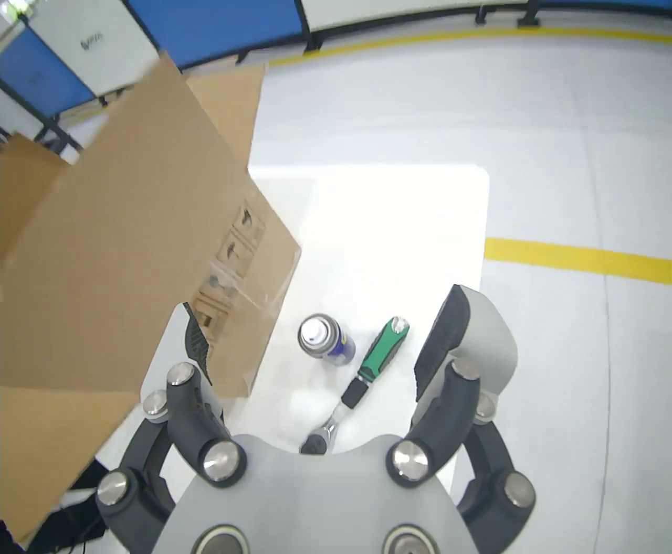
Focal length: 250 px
Checking: how far is the can @ (326, 339) from my camera right now in mm?
237 millimeters.

If I'm looking through this camera, how far away is the spot at (497, 460) in mm?
72 millimeters.

ok so the spot at (453, 193) and the spot at (186, 441), which one is further away from the camera in this shot
The spot at (453, 193).

What is the Euclidean distance between the spot at (453, 193) and the can @ (326, 339) in mm?
294 millimeters.

How much further from the camera does the spot at (66, 101) appear to be than the spot at (546, 284) in mm?
1961 millimeters.

How far off is the spot at (186, 441) from the spot at (497, 460) in mm?
88 millimeters.

Using depth, how far is the spot at (161, 61) from the spot at (270, 92) in mm?
2100 millimeters.

